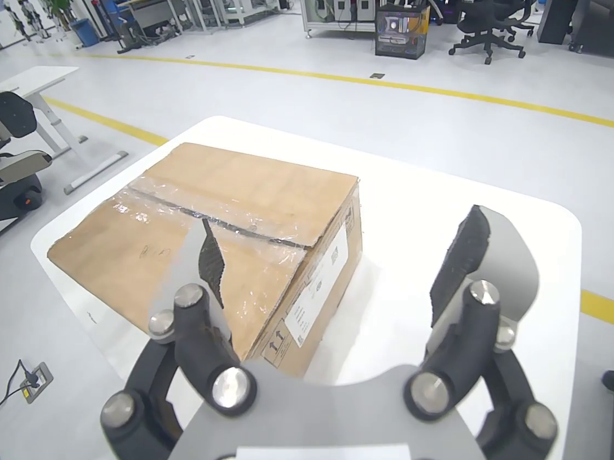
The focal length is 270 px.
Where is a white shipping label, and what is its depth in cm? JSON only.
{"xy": [311, 300], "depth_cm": 28.3}
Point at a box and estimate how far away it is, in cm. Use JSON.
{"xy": [286, 224], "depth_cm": 28.2}
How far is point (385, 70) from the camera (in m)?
2.41
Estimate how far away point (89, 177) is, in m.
1.73
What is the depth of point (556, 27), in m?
2.49
